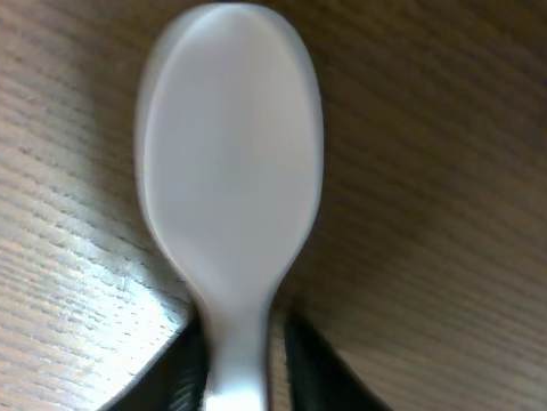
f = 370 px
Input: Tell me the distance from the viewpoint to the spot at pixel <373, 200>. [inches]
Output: About 3.2 inches
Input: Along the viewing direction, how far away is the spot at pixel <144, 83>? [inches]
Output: About 2.6 inches
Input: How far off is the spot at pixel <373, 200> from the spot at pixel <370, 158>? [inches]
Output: About 0.4 inches
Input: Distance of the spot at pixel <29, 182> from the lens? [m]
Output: About 0.073 meters
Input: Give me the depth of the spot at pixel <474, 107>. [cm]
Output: About 7.4 centimeters
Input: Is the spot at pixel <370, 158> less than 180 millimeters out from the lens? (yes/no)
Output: Yes
